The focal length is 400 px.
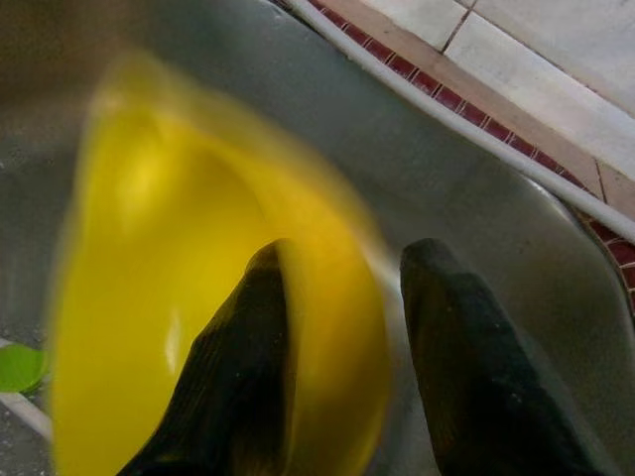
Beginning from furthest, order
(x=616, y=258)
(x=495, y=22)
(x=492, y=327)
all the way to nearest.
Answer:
1. (x=495, y=22)
2. (x=616, y=258)
3. (x=492, y=327)

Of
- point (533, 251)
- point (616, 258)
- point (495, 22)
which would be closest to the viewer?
point (616, 258)

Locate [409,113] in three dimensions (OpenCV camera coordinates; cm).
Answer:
(6.2, -7.9, 26.0)

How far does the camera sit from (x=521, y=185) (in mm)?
249

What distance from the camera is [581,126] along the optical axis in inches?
11.90

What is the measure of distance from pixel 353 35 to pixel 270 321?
0.817 feet

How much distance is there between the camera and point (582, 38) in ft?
0.90

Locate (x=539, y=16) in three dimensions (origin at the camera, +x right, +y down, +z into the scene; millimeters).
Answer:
(159, -154, 278)

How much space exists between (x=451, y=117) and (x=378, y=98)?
4.9cm

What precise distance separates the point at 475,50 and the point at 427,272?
29.0 centimetres

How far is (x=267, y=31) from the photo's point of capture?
0.27 meters

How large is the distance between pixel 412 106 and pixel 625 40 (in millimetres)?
155

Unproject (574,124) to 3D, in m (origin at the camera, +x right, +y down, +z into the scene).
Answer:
(0.201, -0.085, 0.304)

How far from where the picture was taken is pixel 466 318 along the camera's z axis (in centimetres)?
6.3

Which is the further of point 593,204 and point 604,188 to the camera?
point 604,188

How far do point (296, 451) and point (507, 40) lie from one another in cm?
32.3

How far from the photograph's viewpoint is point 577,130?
30.5 cm

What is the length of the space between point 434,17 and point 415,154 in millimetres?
119

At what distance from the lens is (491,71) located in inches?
12.09

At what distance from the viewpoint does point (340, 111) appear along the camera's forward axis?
0.28 metres

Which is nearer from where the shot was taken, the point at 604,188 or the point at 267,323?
the point at 267,323

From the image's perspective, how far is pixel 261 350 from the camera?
0.06 meters

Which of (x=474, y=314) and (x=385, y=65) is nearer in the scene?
(x=474, y=314)
